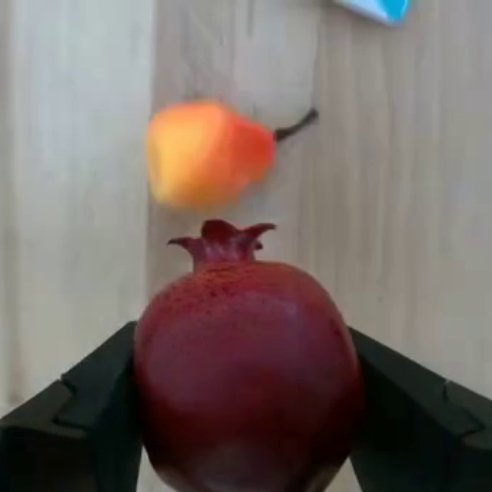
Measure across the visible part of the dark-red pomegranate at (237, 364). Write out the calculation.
Real size ≈ 3.9 cm
Edge pixels: (135, 364), (358, 364)
Size in pixels = 358 − 135 = 223 px
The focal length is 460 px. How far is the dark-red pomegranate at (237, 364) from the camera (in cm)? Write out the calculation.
Distance = focal length × real size / size in pixels = 460 × 3.9 / 223 = 8.0 cm
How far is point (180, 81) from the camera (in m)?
0.13
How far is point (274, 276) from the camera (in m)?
0.08
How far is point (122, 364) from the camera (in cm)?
8.2
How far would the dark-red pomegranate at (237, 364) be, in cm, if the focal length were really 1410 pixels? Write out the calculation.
Distance = focal length × real size / size in pixels = 1410 × 3.9 / 223 = 24.7 cm
